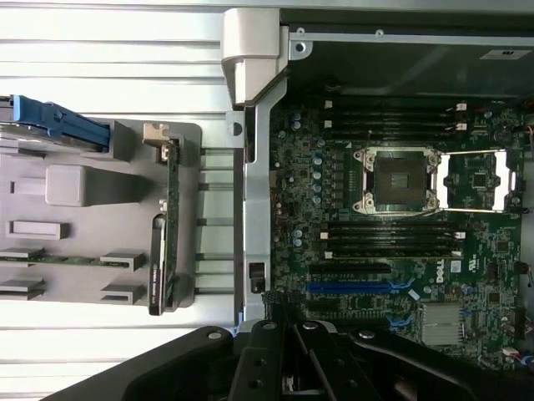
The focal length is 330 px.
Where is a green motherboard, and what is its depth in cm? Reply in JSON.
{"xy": [412, 265], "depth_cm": 36.2}
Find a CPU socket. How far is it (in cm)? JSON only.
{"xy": [399, 175], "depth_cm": 35.6}
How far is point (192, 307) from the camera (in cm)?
37.5
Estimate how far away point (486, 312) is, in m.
0.367
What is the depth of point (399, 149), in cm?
35.5
